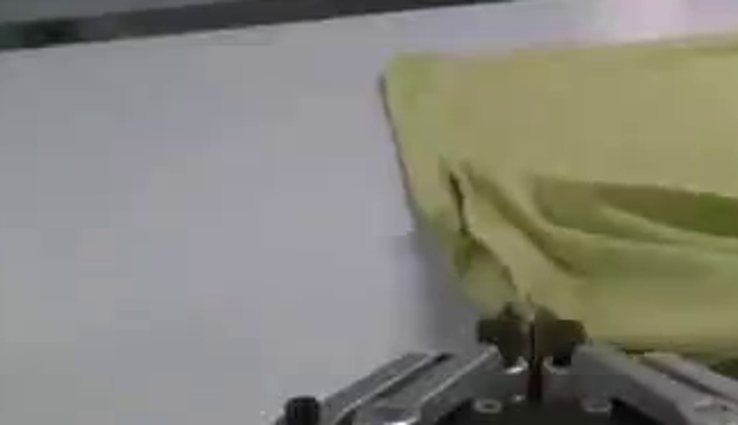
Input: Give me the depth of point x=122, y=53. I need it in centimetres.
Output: Around 53.6 cm.
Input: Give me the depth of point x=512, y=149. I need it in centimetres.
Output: Around 34.9 cm.
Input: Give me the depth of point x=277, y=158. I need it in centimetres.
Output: Around 38.2 cm.
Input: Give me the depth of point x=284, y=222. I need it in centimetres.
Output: Around 33.1 cm.
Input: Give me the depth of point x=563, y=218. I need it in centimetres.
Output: Around 29.1 cm.
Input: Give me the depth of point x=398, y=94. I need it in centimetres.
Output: Around 40.5 cm.
